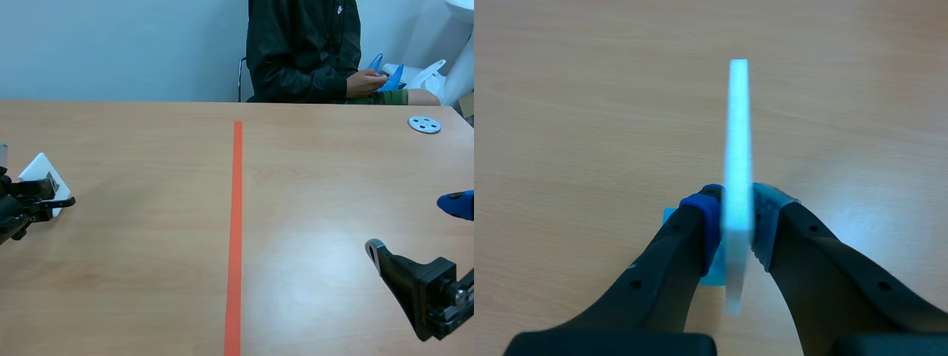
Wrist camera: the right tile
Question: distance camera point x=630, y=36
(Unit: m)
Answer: 0.254 m

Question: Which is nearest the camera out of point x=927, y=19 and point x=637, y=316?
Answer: Point x=637, y=316

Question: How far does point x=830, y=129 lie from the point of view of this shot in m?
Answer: 0.212 m

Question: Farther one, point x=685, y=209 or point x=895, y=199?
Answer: Point x=895, y=199

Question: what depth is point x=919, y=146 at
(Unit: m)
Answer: 0.210 m

